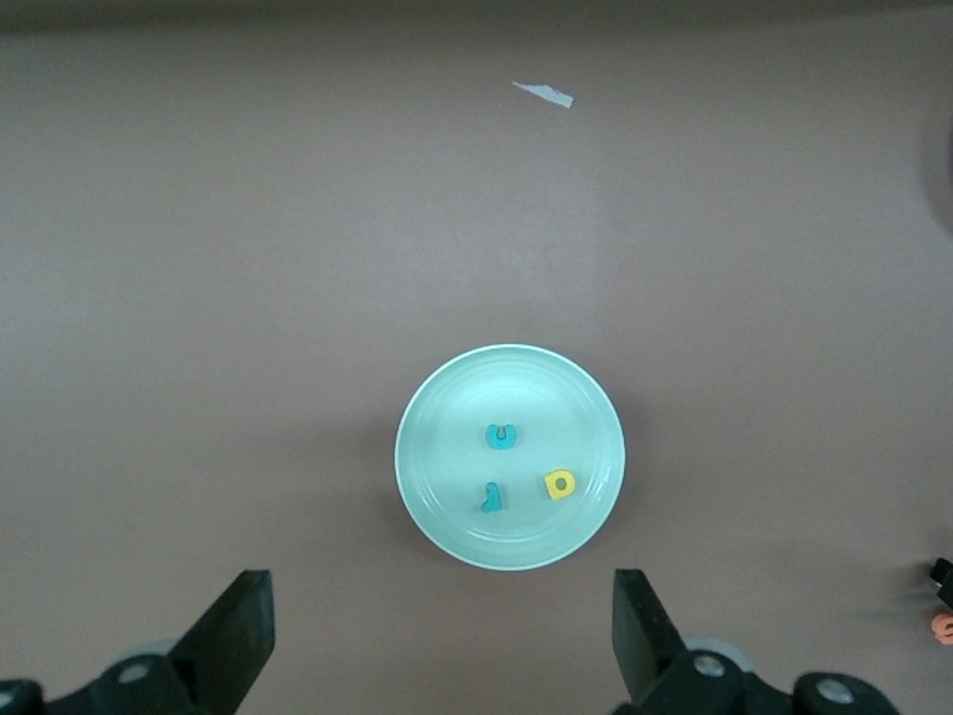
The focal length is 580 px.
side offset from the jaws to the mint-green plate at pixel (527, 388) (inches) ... 2.0 to the right
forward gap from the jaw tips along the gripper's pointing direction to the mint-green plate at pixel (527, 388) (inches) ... 13.8
